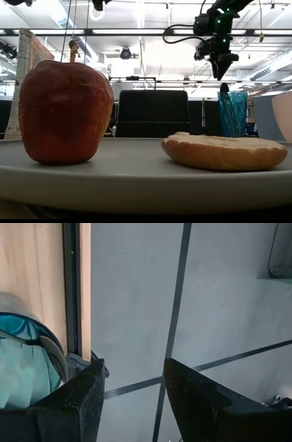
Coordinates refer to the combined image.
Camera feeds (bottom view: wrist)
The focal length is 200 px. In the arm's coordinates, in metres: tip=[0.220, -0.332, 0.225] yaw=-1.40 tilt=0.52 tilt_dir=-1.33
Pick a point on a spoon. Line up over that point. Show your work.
Spoon: at (52, 351)
Going straight down, the gripper lands at: (47, 300)
Offset right in the picture: about -0.029 m (measured parallel to the ground, though from here the point appears right of the landing spot)
Offset up in the picture: about -0.015 m
Picture right, in the arm's axes = (cos(yaw), sin(yaw)) = (cos(-1.40), sin(-1.40)) = (0.170, -0.985)
Picture up, in the arm's axes = (-sin(yaw), cos(yaw)) = (0.985, 0.170)
Move = offset right * picture right + offset up * picture up = -0.029 * (0.170, -0.985) + (-0.015) * (0.985, 0.170) = (-0.020, 0.026) m
New position = tip + move = (0.220, -0.332) + (-0.020, 0.026) = (0.200, -0.306) m
Length of the move = sqrt((-0.020)^2 + 0.026^2) = 0.033 m
Lined up before the move (within 0.02 m)? 0.033 >= 0.02, so no
